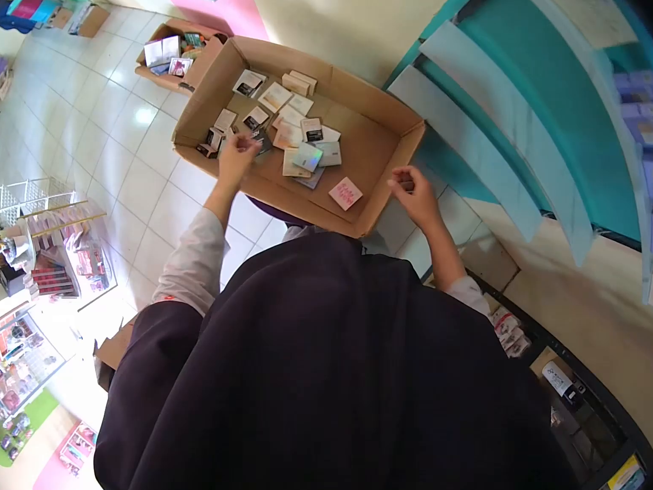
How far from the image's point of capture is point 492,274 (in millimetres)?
1355

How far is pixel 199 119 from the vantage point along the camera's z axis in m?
0.61

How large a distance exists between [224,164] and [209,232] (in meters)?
0.14

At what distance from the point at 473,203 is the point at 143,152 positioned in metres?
1.83

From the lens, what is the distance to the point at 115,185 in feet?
3.78

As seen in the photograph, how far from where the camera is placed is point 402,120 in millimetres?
611

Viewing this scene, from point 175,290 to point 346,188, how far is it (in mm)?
553

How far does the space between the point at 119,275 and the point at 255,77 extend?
1452mm

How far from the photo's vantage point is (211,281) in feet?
1.17

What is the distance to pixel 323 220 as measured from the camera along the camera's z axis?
2.534 ft

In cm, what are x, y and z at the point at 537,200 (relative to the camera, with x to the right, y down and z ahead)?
(65.2, -14.4, 60.2)

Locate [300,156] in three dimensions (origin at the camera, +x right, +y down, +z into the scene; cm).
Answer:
(-7.1, -24.5, 69.1)

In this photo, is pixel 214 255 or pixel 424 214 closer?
pixel 214 255

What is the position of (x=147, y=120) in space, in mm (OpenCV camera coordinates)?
(-971, -703, 1070)

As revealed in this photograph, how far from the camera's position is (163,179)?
115.7cm

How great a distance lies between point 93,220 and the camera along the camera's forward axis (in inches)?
43.00

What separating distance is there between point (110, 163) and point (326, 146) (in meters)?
1.38

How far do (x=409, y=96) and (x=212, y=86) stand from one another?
0.51m

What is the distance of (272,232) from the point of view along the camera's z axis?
1269 millimetres
